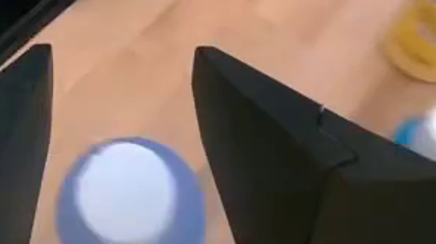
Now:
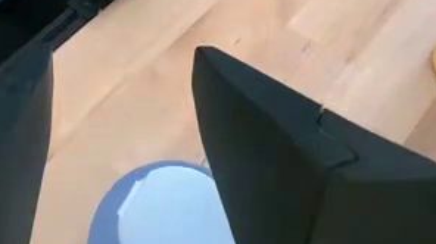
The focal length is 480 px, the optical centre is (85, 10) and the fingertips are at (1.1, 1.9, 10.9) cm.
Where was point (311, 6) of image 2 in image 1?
out of view
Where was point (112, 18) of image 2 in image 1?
[91, 2]
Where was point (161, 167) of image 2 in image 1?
[118, 143]
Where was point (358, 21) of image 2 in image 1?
[319, 5]
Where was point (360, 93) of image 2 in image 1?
[317, 71]
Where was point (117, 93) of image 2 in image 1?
[96, 72]
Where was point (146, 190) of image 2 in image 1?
[104, 164]
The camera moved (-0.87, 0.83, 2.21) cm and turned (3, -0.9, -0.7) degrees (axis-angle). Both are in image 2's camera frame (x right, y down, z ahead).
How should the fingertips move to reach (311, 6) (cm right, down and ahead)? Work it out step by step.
In image 1: out of view, so can't triangulate
Depth by eye ≈ 32.2 cm
Right of the camera = (x − centre x) × depth / focal length = (311 − 85) × 32.2 / 480 = 15.2 cm
Down from the camera = (y − centre y) × depth / focal length = (6 − 10) × 32.2 / 480 = -0.3 cm
From the fingertips = (right, down, depth) − fingertips = (15.2, -0.3, 32.2) − (1.1, 1.9, 10.9) = (14.1, -2.2, 21.3) cm
If I closed now, would that point be between the fingertips? no
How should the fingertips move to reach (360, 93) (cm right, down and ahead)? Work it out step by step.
In image 1: (317, 71)
Lens distortion: small
Without the rotation = (317, 71) rotated by (-3, 0.9, 0.7) degrees = (327, 100)
Disparity in x = 327 − 360 = -33 px
Pixels from centre = 327 − 85 = 242 px
Depth = (focal length × move right − pixels from centre × move ahead) / disparity = (480 × (-0.87) − 242 × 2.21) / (-33) = (-417.6 − 534.82) / (-33) = -952.42 / (-33) = 28.9 cm
Right of the camera = (x − centre x) × depth / focal length = (360 − 85) × 28.9 / 480 = 16.6 cm
Down from the camera = (y − centre y) × depth / focal length = (93 − 10) × 28.9 / 480 = 5.0 cm
From the fingertips = (right, down, depth) − fingertips = (16.6, 5.0, 28.9) − (1.1, 1.9, 10.9) = (15.5, 3.1, 18.0) cm
If I closed now, would that point be between the fingertips? no
